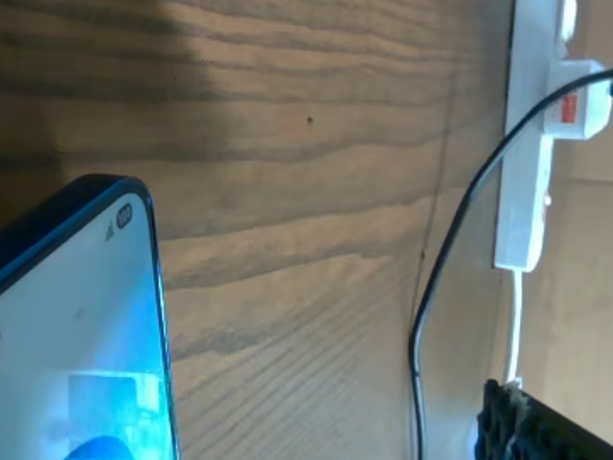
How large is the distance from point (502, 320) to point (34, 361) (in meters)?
0.467

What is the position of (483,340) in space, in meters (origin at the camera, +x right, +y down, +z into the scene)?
(0.132, 0.083, 0.427)

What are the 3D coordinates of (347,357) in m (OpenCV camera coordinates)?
(0.015, 0.050, 0.217)

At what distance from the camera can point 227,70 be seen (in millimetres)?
131

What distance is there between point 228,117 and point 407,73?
120 millimetres

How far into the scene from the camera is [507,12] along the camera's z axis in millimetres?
366

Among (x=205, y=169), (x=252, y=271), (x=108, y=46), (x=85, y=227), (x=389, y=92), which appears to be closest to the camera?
(x=85, y=227)

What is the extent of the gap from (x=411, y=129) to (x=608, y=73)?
0.197 meters

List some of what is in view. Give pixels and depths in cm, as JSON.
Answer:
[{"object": "socket", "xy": [537, 119], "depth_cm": 38.3}]

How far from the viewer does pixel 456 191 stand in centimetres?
31.7

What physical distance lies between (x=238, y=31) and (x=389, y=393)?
0.191m

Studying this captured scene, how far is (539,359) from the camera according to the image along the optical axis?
0.820 meters

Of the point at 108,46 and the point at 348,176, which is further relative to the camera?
the point at 348,176

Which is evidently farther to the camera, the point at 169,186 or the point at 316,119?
the point at 316,119

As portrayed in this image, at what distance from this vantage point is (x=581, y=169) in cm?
78.3

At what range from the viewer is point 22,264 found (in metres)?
0.060

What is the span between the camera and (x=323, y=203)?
0.600 ft

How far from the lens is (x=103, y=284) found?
2.88 inches
